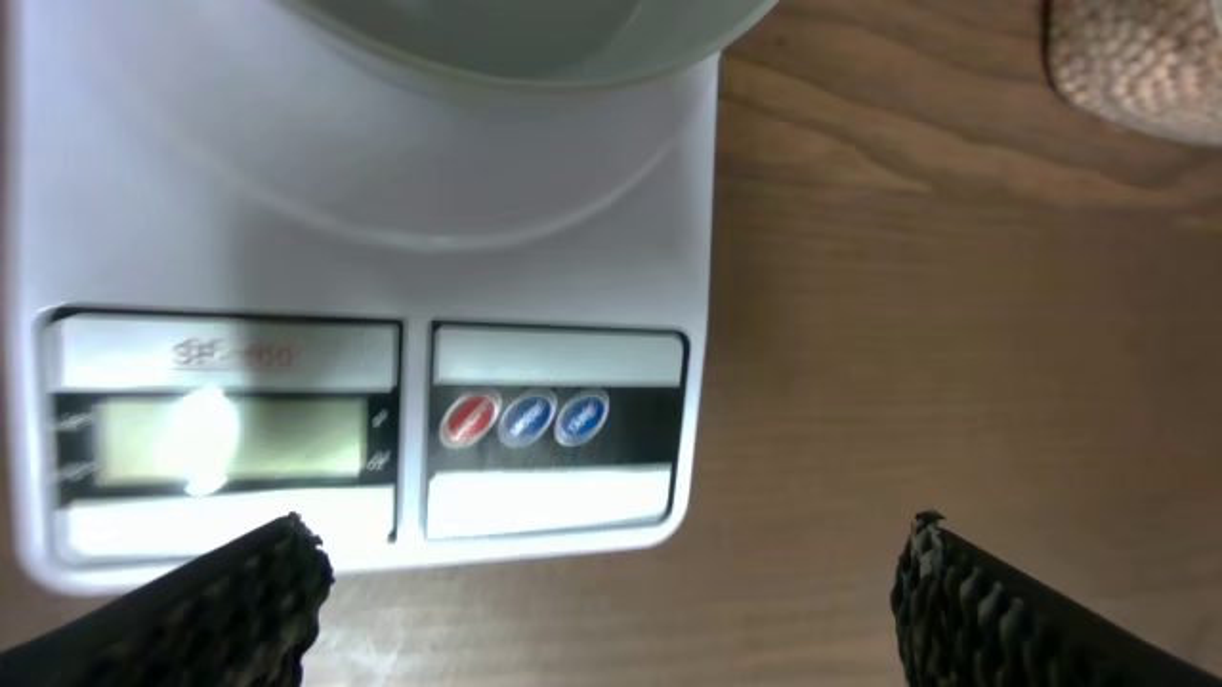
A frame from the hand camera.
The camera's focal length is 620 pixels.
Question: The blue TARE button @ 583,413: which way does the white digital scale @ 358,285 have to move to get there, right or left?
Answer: Right.

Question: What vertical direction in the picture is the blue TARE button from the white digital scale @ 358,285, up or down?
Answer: Down.

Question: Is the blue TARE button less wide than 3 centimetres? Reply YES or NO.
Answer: YES.

